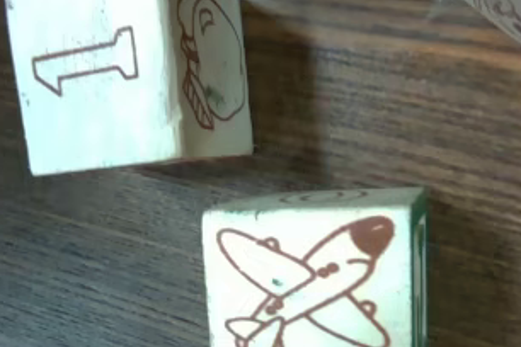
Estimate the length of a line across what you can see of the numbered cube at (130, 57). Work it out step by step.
True size ≈ 3.9 cm
Edges: (13, 70), (242, 46)
Apparent size = √((242 - 13)² + (70 - 46)²) = 230 px
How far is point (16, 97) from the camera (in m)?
0.12
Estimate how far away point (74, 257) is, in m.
0.13
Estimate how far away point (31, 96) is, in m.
0.09
